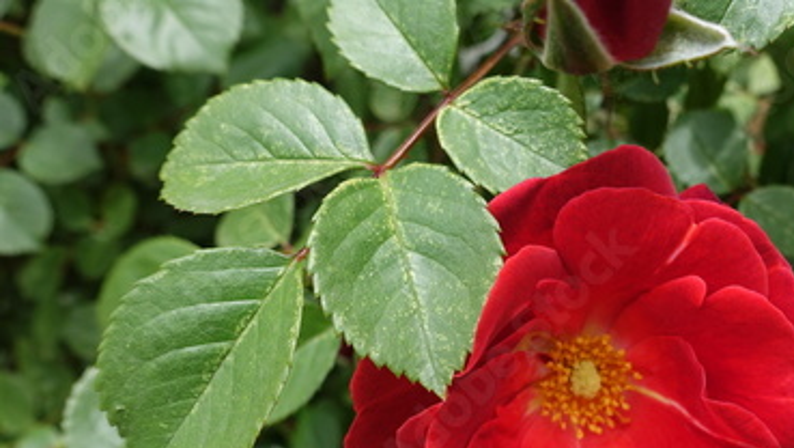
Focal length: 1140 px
Guess how far the small green leaflet at <199, 362> is from the lens. In m, please.
Answer: 0.161
If I'm looking through this camera, how far away is the flower center, in m?
Answer: 0.187
How far is the rose petal at <566, 186> from where the picture was taken, in m?
Answer: 0.153
Tell me how far into the scene pixel <254, 350> sits, measured from the camera. In m, please.
Answer: 0.160
Tell me the distance between the camera and pixel <377, 429>. In m, please.
Answer: 0.163
